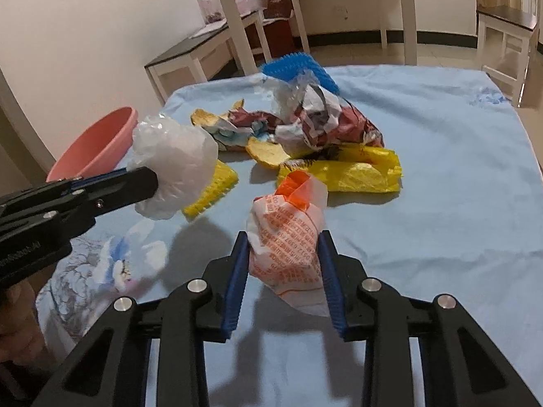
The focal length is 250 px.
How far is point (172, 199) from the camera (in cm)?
14.3
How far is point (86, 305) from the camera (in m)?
0.160
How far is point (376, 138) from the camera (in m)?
0.184
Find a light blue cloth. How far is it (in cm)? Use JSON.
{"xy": [468, 229], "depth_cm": 13.6}
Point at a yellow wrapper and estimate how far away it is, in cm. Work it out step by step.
Pixel: (361, 169)
Edge pixels: (281, 164), (401, 170)
Apparent size = sqrt((401 - 281)**2 + (170 - 164)**2) = 120 px
Real size ~ 9.0 cm
Depth = focal length * real size / apparent size = 250 * 9.0 / 120 = 18.8 cm
